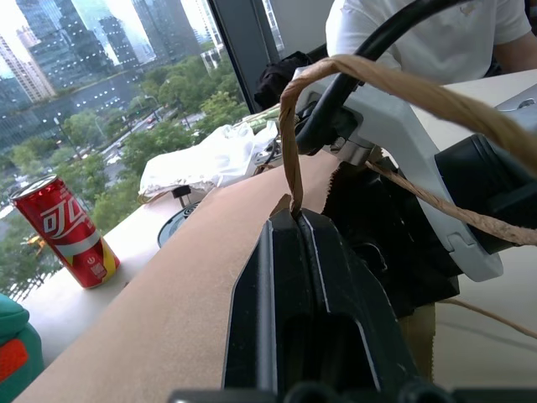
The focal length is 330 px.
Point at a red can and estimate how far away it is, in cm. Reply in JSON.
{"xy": [45, 201], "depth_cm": 39.6}
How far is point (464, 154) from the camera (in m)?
0.122
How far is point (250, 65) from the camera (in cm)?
98.1
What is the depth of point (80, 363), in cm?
13.8
